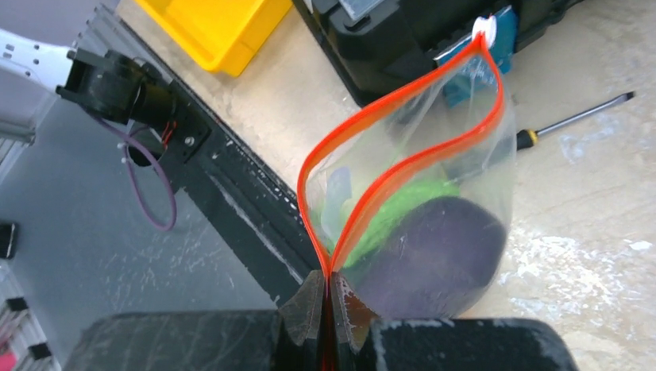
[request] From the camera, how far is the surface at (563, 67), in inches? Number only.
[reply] 14.4
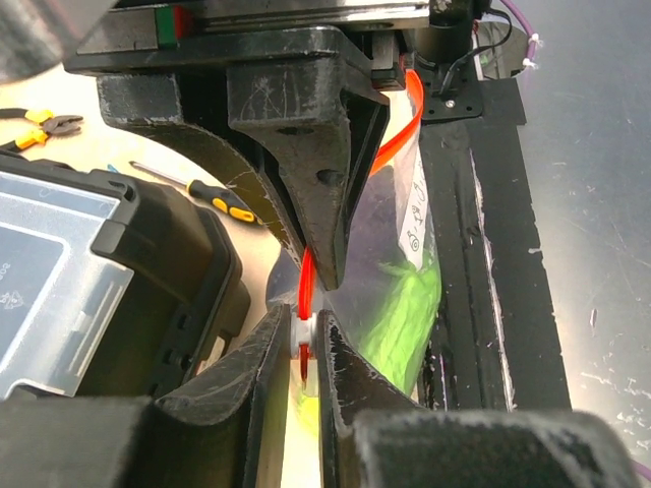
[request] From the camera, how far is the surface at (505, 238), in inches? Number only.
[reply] 16.4
